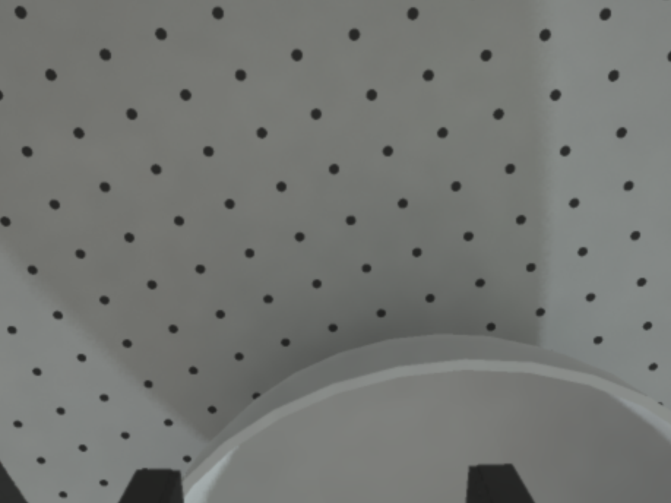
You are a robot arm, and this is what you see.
Q1. distance from camera to the bowl at (395,496) (meters)? Tell me briefly.
A1. The depth at the bowl at (395,496) is 0.239 meters.

Q2. If I'm looking through this camera, how far away is the surface at (271,259) (meters)? Tell me briefly.
A2. The depth of the surface at (271,259) is 0.206 meters.

Q3. Kindly provide the distance between the surface at (110,304) and the bowl at (395,496). (in meters) Use a full sentence.
A3. The vector from the surface at (110,304) to the bowl at (395,496) has a length of 0.141 meters.

Q4. Assess if the surface at (110,304) is at a larger distance from the camera than the surface at (655,423).
A4. yes

Q5. Report the depth value at the surface at (263,66). (in meters) Use a full sentence.
A5. The distance between the lens and the surface at (263,66) is 0.185 meters.

